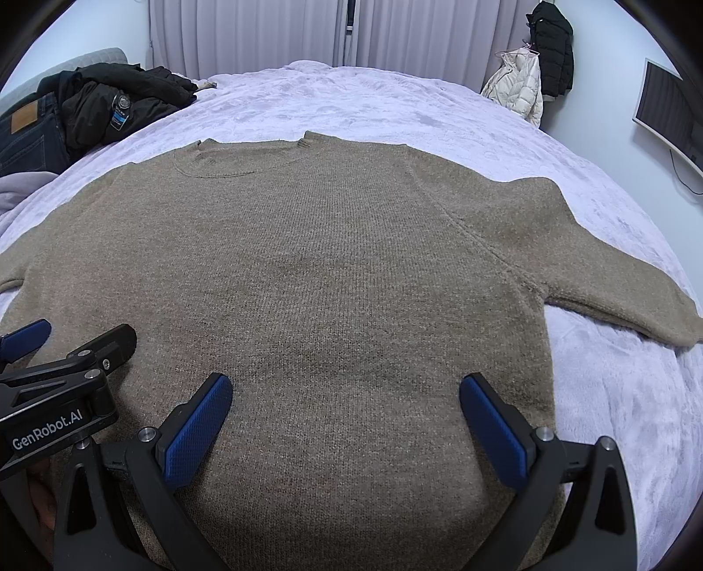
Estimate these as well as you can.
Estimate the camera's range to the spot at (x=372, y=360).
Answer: 4 in
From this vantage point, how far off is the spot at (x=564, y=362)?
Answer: 4 in
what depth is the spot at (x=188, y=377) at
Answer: 4 in
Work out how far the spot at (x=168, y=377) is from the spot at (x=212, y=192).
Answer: 6 in
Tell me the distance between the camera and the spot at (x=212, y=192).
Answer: 7 in
